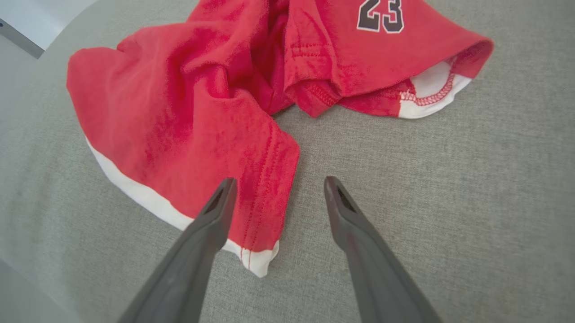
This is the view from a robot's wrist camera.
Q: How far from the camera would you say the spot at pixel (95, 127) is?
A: Looks like 6.8 in.
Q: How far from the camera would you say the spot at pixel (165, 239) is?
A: Looks like 6.6 in.
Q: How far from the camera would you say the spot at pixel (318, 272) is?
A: Looks like 5.2 in.
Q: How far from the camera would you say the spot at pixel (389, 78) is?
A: Looks like 5.3 in.
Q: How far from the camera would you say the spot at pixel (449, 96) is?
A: Looks like 5.3 in.
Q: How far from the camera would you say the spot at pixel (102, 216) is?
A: Looks like 7.6 in.
